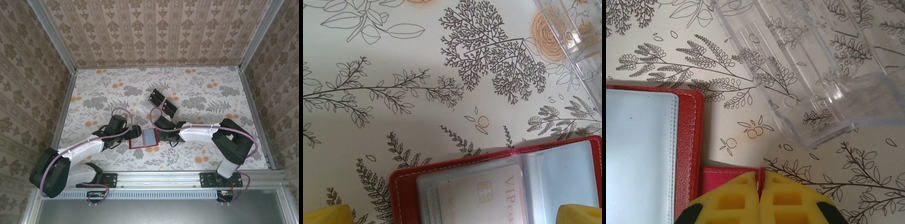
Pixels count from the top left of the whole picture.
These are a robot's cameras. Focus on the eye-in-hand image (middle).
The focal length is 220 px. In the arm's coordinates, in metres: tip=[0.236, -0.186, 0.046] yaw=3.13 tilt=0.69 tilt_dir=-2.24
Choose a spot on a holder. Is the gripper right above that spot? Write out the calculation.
Holder: at (503, 217)
Going straight down, the gripper lands at: (444, 203)
Gap right in the picture ≈ 0.036 m
Gap up in the picture ≈ -0.014 m
Picture right, in the arm's axes = (cos(yaw), sin(yaw)) = (cos(3.13), sin(3.13)) = (-1.000, 0.012)
Picture up, in the arm's axes = (-sin(yaw), cos(yaw)) = (-0.012, -1.000)
Move = gap right × picture right + gap up × picture up = 0.036 × (-1.000, 0.012) + (-0.014) × (-0.012, -1.000) = (-0.036, 0.014) m
New position = tip + move = (0.236, -0.186) + (-0.036, 0.014) = (0.200, -0.172) m
Length of the move = √((-0.036)² + 0.014²) = 0.039 m
Lined up (within 0.02 m)? 0.039 ≥ 0.02, so no
